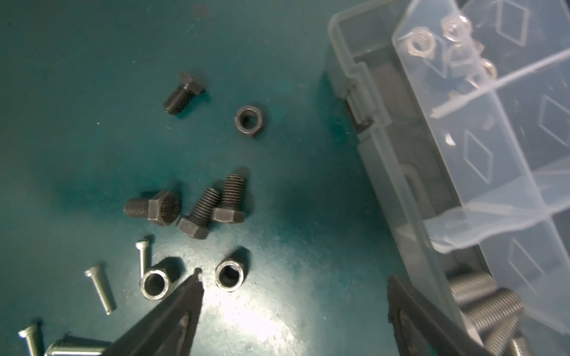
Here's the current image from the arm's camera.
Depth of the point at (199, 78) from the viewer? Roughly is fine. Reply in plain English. 17 centimeters or so.
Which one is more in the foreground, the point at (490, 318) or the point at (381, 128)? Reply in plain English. The point at (381, 128), by the look of it.
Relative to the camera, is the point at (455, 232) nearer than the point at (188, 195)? yes
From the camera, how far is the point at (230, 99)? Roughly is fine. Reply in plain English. 17 centimeters, roughly.
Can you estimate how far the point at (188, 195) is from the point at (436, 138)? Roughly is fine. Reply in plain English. It comes to 21 centimeters.
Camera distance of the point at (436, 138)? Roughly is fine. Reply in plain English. The camera is 17 centimeters from the point at (436, 138).
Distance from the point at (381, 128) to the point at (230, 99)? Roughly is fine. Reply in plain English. Around 12 centimeters, point to point.
